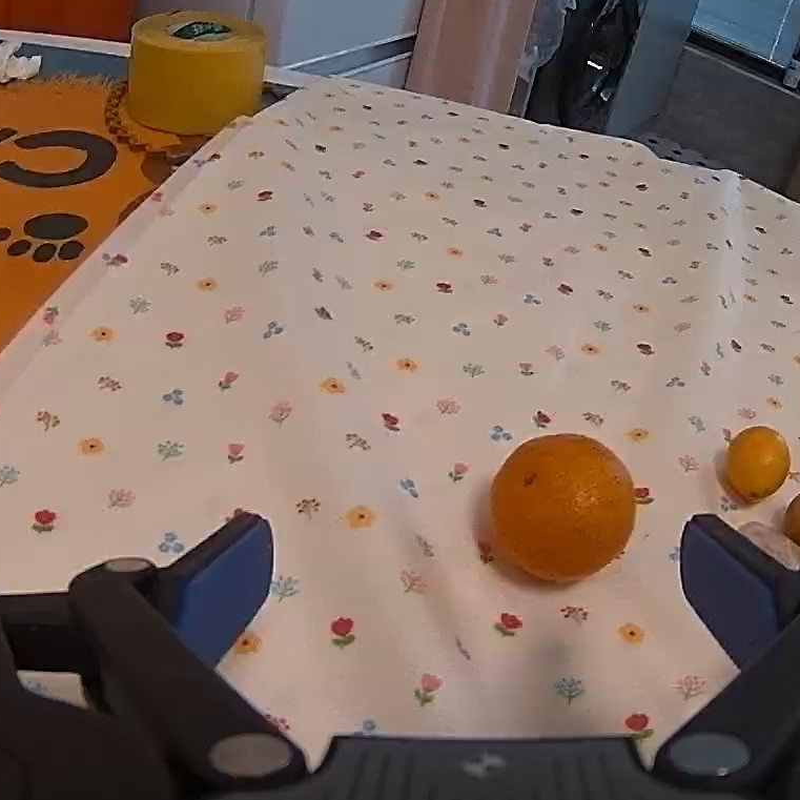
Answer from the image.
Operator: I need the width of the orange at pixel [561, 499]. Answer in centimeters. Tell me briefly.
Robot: 4.0 centimeters wide.
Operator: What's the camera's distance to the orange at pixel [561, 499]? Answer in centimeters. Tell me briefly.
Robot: 20.4 centimeters.
